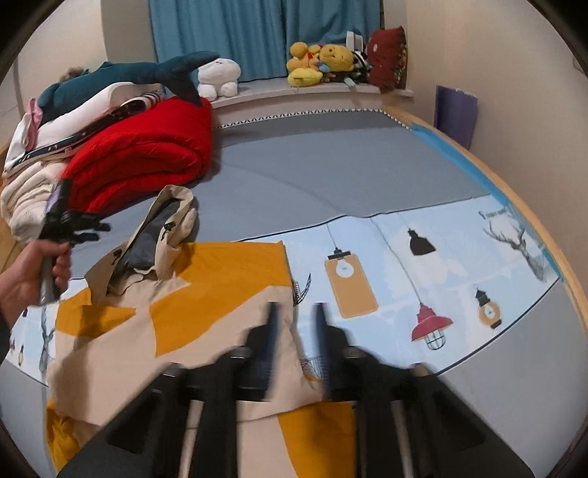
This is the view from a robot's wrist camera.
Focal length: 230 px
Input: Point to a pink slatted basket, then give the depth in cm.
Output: I can't see the pink slatted basket here.
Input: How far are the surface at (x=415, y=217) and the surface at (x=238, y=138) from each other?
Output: 70.3 centimeters
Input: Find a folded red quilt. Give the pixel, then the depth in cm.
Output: (x=143, y=151), 44.8 centimeters
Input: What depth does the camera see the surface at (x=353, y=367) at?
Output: 7.3 centimeters
